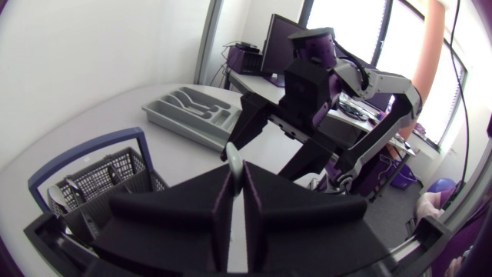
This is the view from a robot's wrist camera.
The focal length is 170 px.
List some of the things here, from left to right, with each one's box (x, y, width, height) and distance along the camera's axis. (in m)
gray cutlery tray: [142, 87, 99, 65]; 0.601 m
black computer monitor: [261, 14, 45, 73]; 1.195 m
black computer monitor: [363, 93, 29, 19]; 1.431 m

